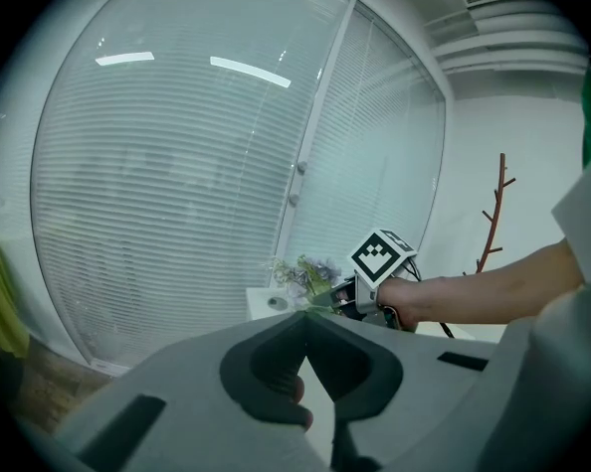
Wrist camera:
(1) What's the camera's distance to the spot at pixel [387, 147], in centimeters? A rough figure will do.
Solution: 59cm.
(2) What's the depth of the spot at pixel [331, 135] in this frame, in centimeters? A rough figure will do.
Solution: 48cm.
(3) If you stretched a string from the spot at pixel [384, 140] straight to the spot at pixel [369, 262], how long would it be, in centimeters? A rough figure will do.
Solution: 69cm.
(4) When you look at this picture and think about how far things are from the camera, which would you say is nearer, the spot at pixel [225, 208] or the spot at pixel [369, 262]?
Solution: The spot at pixel [369, 262].
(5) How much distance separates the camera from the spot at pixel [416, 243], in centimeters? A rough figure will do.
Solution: 93cm.
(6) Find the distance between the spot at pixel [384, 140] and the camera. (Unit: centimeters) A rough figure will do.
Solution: 57cm.
